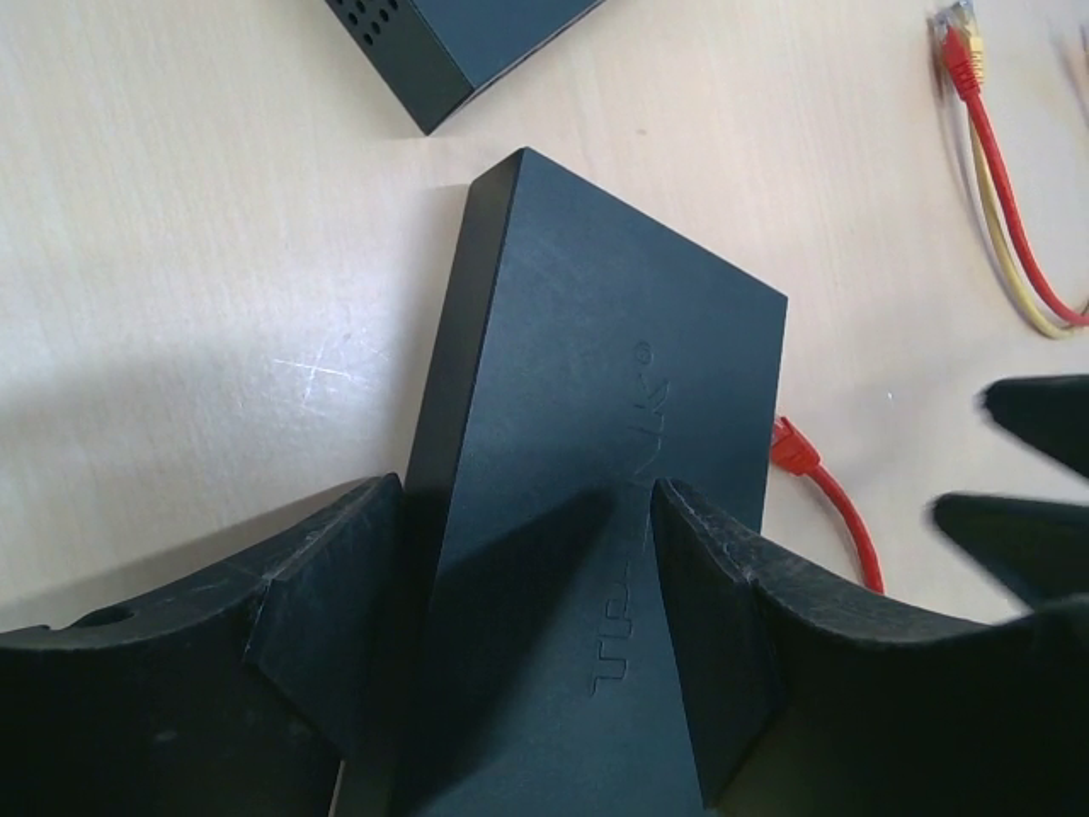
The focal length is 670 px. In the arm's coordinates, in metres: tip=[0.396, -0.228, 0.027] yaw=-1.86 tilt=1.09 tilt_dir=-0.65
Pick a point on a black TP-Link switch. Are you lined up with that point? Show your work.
Black TP-Link switch: at (436, 51)
Going straight down, the gripper lands at: (523, 490)
Gap right in the picture ~ -0.025 m
Gap up in the picture ~ 0.093 m
Picture right, in the arm's axes = (cos(yaw), sin(yaw)) = (cos(-1.86), sin(-1.86)) = (-0.285, -0.958)
Picture up, in the arm's axes = (-sin(yaw), cos(yaw)) = (0.958, -0.285)
Move = gap right * picture right + gap up * picture up = -0.025 * (-0.285, -0.958) + 0.093 * (0.958, -0.285) = (0.096, -0.003) m
New position = tip + move = (0.396, -0.228) + (0.096, -0.003) = (0.492, -0.231) m
Length of the move = sqrt(0.096**2 + (-0.003)**2) = 0.096 m
Lined up (within 0.02 m)? 0.096 >= 0.02, so no
